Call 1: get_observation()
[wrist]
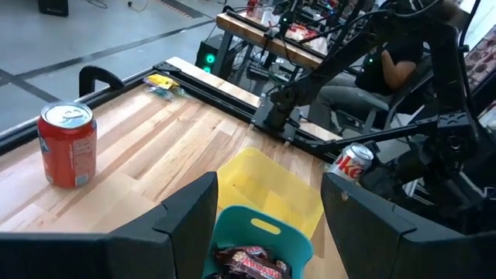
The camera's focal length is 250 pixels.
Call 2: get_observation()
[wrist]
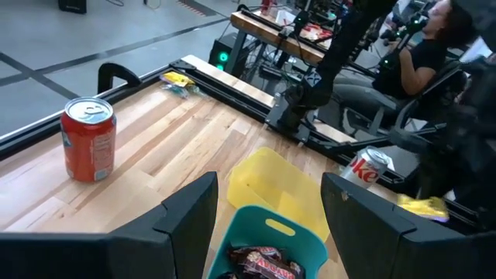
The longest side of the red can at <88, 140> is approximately 5.1 in.
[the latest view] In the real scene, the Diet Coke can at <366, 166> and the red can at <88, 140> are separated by 20.0 in, point to point.
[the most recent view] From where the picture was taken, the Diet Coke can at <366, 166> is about 21.0 in away.
